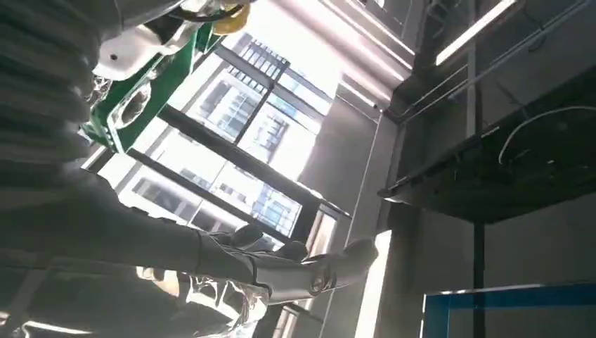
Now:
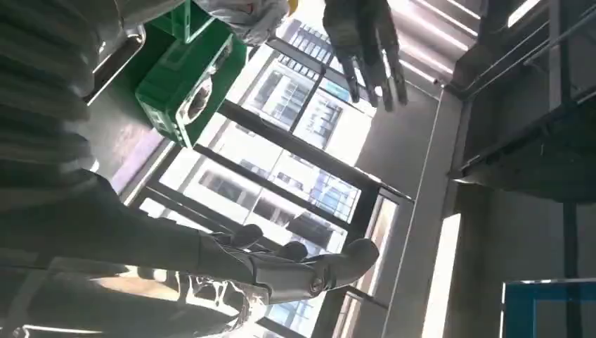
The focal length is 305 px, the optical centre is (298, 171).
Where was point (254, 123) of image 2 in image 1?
[198, 132]
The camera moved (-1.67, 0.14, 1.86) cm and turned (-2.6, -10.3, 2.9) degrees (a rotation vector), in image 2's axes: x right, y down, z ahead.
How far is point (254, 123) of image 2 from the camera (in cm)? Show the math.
Same point in image 1: (198, 132)
Lens distortion: small
Without the rotation = (198, 132) rotated by (2.6, 10.3, -2.9) degrees = (253, 123)
Disparity in x = 253 - 254 = -1 px, too small to triangulate
Estimated depth ≈ 336.2 cm
